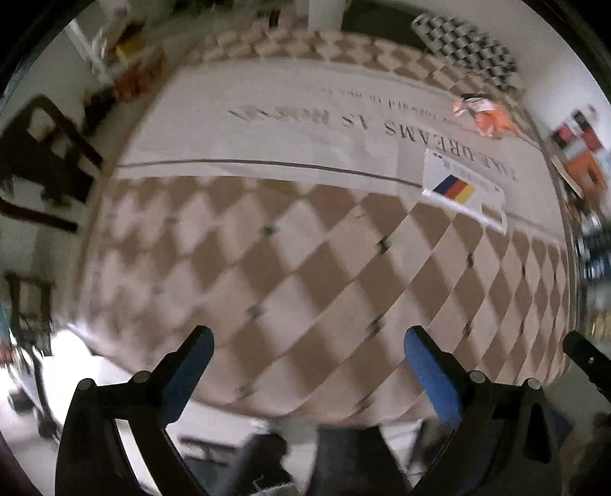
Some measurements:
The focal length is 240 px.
Operator: how far past pixel (305, 164) is pixel (244, 82), depth-wise
Measure in mm.
Robot: Approximately 39 mm.
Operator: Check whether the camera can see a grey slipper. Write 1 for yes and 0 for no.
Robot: 0
Operator: Depth to the table near (290, 275), please. Measure in mm.
Robot: Approximately 226 mm.
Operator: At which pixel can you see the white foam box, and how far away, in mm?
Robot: Not found.
